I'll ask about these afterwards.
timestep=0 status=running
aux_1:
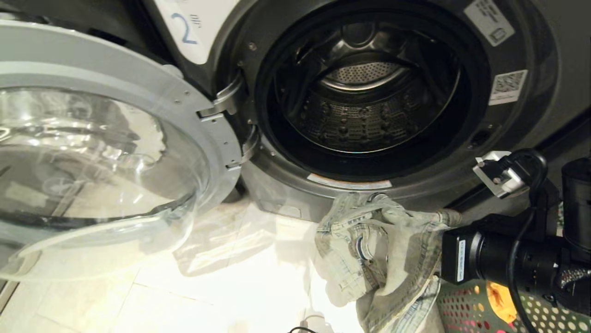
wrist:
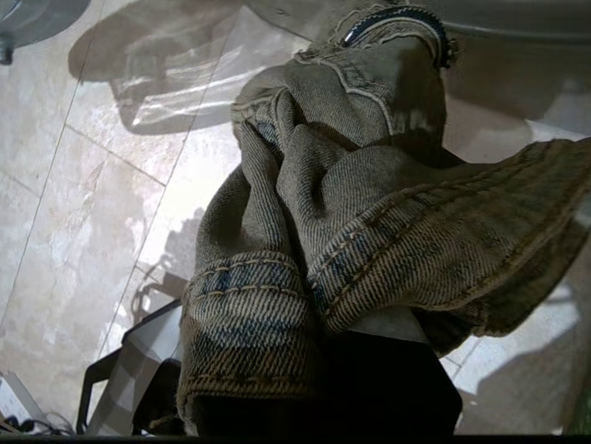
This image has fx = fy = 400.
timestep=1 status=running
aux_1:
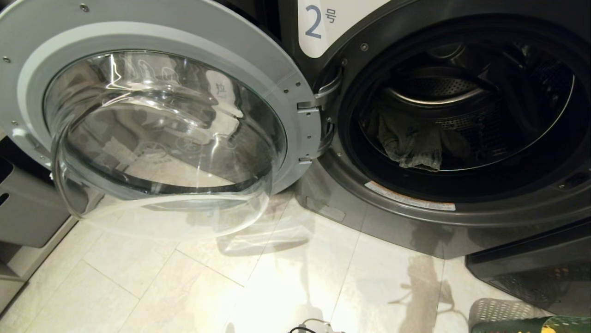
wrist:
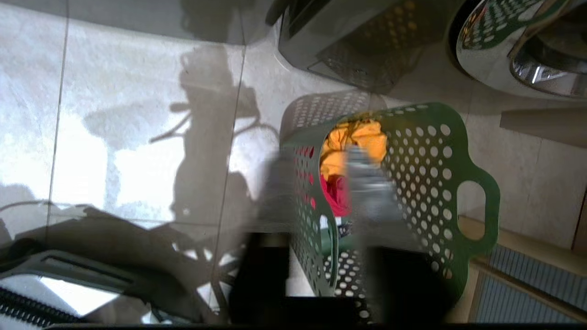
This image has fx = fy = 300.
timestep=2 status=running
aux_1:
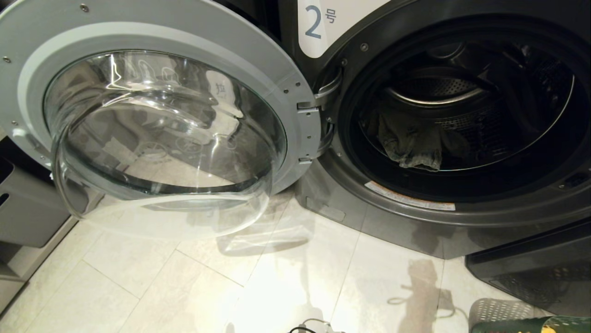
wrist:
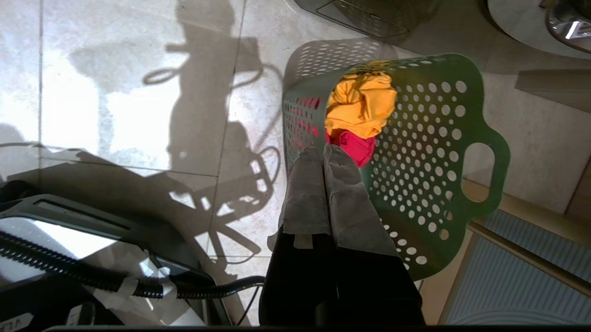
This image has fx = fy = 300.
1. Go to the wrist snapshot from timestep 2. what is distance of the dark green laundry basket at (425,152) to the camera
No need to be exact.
57 cm.
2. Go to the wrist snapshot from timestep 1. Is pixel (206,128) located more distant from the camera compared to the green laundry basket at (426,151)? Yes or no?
yes
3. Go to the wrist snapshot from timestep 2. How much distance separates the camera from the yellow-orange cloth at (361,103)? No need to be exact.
About 62 cm from the camera.
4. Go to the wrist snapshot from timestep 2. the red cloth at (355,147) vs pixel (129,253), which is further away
Farther: the red cloth at (355,147)
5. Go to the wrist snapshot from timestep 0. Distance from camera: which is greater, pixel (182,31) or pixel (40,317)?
Pixel (40,317) is the farther one.
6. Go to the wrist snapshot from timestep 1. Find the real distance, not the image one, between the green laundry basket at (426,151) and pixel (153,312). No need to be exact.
Best guess: 53 cm.
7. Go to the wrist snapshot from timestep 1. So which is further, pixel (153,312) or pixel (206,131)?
Pixel (206,131).
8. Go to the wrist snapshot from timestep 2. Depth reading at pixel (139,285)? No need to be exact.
It's 44 cm away.
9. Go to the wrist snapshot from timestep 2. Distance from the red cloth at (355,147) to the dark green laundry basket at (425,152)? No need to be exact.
Roughly 15 cm.
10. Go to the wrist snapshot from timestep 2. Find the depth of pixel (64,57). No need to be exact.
Its depth is about 53 cm.
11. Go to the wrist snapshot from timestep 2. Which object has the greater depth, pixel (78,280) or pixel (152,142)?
Pixel (152,142), by depth.
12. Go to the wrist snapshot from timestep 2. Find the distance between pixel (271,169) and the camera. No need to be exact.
Estimated at 71 cm.
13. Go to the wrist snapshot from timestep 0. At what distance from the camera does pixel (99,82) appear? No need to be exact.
88 cm from the camera.
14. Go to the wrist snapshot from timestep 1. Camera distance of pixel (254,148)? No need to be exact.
Estimated at 70 cm.
